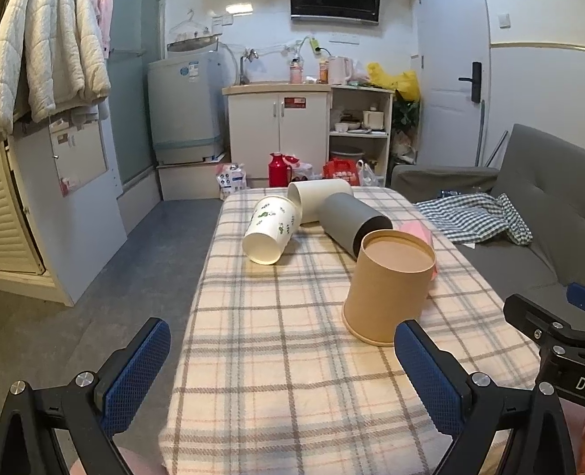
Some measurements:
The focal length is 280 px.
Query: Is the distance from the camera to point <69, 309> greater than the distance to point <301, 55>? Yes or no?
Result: No.
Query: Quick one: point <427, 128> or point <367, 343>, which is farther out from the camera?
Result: Point <427, 128>.
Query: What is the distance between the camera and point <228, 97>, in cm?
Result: 171 cm.
